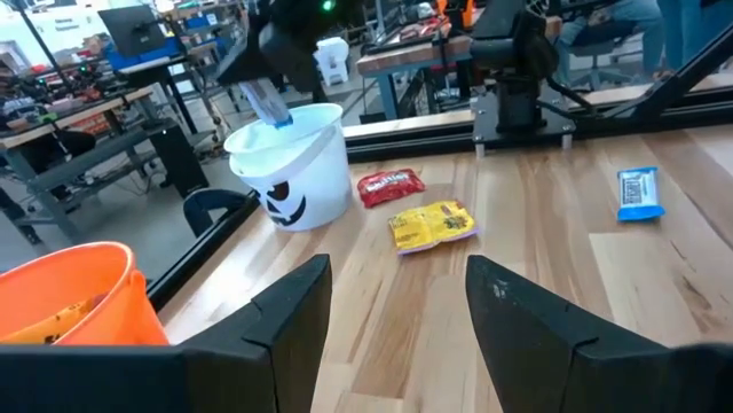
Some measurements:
Question: Estimate the true distance between the slim blue-and-white bar @ <272, 106> and the point at <141, 210>. Roughly is fine.
Answer: Around 327 cm.

Question: Say the depth of the slim blue-and-white bar @ <272, 106>. Roughly is fine.
Answer: Around 43 cm.

Question: If I'm looking through this camera, how far away is the point at <384, 317>? Roughly is fine.
Answer: Around 30 cm.

